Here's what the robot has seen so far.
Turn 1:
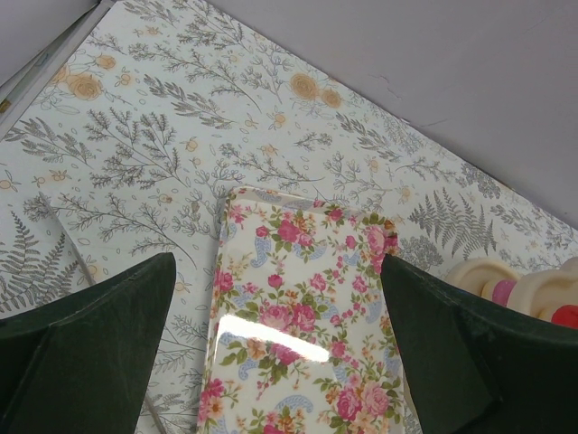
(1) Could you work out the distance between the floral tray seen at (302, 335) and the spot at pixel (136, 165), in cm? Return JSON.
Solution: {"answer_cm": 24.1}
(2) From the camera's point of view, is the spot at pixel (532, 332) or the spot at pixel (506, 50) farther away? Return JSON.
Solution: {"answer": "spot at pixel (506, 50)"}
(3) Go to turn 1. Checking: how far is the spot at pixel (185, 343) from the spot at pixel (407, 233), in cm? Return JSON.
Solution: {"answer_cm": 30.0}
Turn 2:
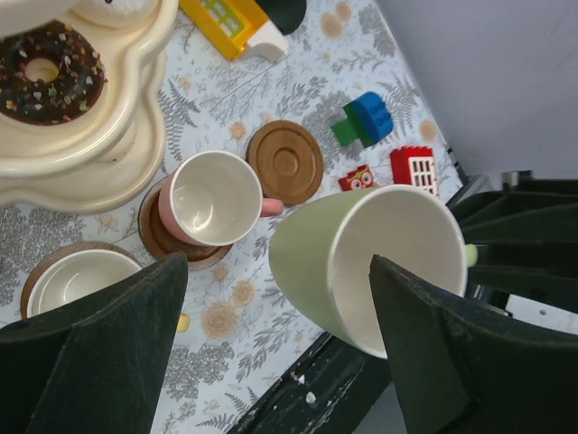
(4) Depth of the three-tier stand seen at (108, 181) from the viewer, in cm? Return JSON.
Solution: {"answer_cm": 35.4}
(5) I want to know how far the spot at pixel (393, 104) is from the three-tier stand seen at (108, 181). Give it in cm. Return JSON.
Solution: {"answer_cm": 44.1}
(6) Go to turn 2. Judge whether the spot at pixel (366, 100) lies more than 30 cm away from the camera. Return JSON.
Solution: {"answer": true}
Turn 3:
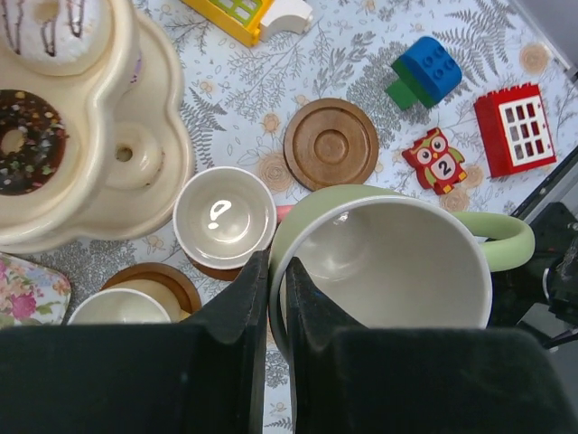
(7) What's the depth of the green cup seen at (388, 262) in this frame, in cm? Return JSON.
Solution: {"answer_cm": 18.4}
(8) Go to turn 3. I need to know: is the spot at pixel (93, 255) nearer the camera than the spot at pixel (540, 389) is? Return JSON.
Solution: {"answer": false}
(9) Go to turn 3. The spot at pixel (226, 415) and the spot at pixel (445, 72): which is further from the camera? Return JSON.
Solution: {"answer": "spot at pixel (445, 72)"}
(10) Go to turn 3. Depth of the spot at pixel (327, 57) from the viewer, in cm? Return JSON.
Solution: {"answer_cm": 41.0}
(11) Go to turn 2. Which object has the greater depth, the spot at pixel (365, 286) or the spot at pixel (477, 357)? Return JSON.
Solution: {"answer": "spot at pixel (365, 286)"}
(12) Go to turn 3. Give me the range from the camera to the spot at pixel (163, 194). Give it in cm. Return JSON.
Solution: {"answer_cm": 37.4}
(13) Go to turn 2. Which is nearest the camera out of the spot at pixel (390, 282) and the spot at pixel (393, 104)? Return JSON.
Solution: {"answer": "spot at pixel (390, 282)"}
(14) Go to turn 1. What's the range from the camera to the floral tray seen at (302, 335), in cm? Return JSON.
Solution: {"answer_cm": 36.3}
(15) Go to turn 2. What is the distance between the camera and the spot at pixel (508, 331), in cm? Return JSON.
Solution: {"answer_cm": 7.0}
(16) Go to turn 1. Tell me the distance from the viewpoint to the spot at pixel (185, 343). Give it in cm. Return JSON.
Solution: {"answer_cm": 32.5}
